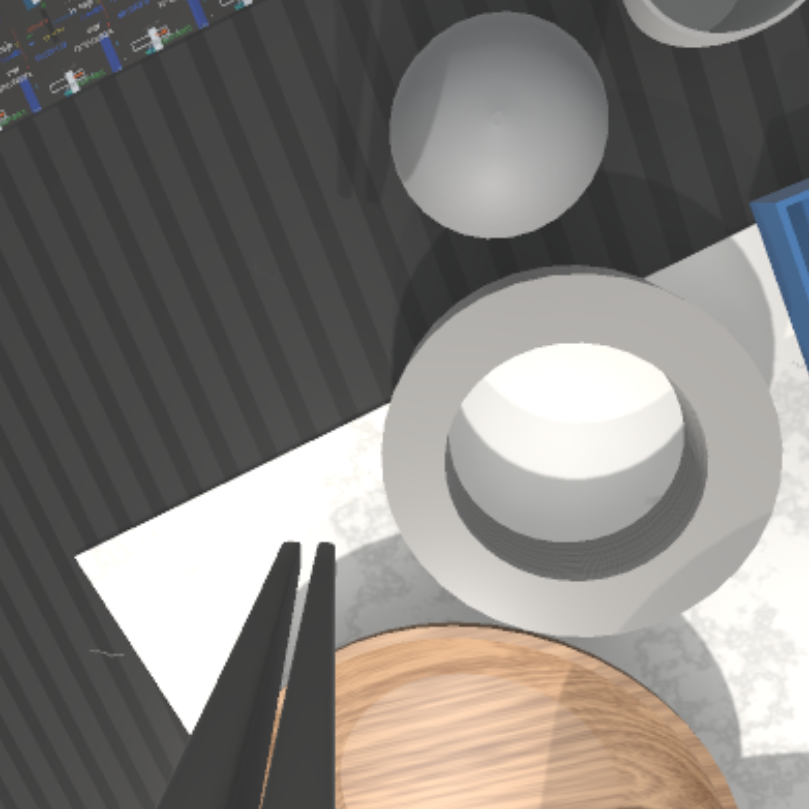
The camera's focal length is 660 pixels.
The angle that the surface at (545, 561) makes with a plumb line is 0°.
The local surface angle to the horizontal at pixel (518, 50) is 35°.
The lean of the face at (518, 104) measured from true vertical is 80°.
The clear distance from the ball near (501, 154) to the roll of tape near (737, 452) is 1.4 cm.
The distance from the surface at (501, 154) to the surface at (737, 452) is 11.1 cm.
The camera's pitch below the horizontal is 71°.
